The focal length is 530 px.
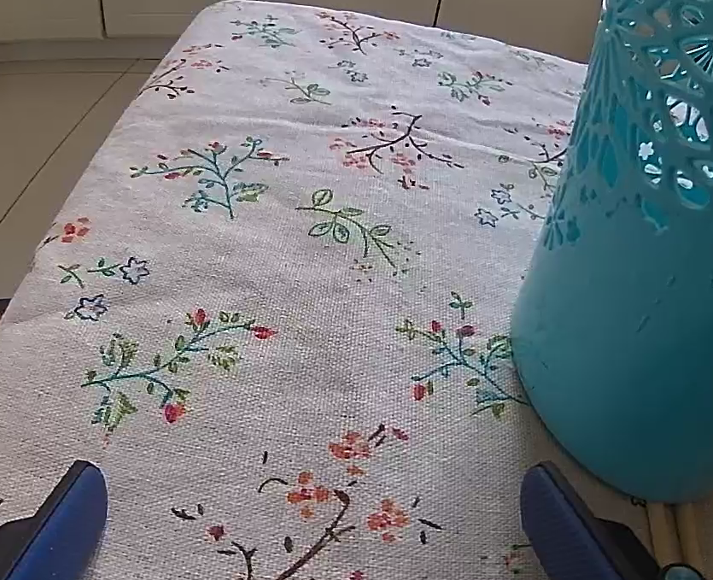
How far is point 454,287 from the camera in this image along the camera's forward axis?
16.8 cm

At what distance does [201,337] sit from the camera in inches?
5.49

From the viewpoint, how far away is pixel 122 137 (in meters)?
0.191

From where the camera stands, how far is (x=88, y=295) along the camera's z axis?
0.460ft

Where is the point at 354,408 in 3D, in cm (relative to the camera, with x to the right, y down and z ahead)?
(0.0, 3.1, 13.4)

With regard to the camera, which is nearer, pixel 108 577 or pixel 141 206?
pixel 108 577

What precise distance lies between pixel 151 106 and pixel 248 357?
0.134 metres

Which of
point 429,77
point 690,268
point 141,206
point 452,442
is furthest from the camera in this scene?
point 429,77

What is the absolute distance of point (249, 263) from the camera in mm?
159

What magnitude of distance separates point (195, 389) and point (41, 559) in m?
0.063

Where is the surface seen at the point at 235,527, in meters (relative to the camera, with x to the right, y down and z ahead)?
(-0.027, 0.054, 0.108)

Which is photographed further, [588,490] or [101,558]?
[588,490]

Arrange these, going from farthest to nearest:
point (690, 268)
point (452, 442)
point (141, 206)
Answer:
point (141, 206) > point (452, 442) > point (690, 268)

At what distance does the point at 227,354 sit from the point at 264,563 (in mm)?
57

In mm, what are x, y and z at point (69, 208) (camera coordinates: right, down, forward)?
(-99, -30, 162)

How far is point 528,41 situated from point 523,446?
3.467 ft

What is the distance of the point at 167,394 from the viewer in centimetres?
12.6

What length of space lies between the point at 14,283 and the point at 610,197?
0.788m

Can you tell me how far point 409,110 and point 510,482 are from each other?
0.560ft

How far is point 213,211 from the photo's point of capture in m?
0.172

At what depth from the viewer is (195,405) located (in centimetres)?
12.6

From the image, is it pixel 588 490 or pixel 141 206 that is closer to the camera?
pixel 588 490

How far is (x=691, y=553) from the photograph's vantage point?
115 millimetres
